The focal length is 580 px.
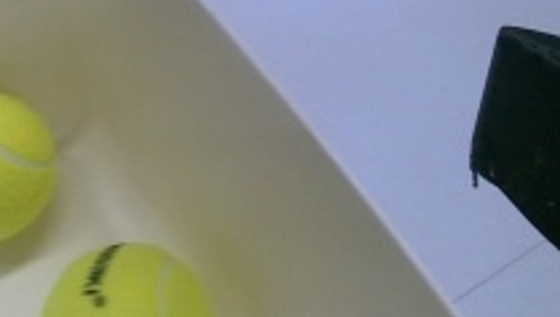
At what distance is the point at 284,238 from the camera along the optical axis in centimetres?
19.2

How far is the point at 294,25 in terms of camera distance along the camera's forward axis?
1.252 feet

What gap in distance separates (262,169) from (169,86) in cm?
5.2

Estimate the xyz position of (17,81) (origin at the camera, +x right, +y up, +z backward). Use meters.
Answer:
(-0.120, 0.035, -0.249)

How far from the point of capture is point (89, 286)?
0.663 feet

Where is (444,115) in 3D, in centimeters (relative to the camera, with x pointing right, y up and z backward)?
(9.9, 2.7, -37.5)

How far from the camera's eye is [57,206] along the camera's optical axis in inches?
10.78

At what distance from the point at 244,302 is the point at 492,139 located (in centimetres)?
15.8

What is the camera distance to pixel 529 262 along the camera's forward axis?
336 millimetres

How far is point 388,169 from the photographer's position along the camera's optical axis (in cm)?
34.3

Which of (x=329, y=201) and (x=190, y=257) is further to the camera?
(x=190, y=257)

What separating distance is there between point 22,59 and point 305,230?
152 millimetres

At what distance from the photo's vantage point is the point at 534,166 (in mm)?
92

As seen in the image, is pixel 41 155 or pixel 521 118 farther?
pixel 41 155

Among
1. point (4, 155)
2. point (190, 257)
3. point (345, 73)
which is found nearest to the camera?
point (4, 155)

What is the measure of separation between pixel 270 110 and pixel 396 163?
193 mm

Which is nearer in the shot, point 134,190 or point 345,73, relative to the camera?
point 134,190

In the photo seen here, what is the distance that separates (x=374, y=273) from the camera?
0.161 m

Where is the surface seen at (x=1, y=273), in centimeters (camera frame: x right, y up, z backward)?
(-12.7, -5.3, -25.2)

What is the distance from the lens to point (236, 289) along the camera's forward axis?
237 millimetres

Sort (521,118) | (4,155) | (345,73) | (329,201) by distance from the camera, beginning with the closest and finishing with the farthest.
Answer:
(521,118), (329,201), (4,155), (345,73)

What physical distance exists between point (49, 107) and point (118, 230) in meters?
0.069

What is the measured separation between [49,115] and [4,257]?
0.070 metres
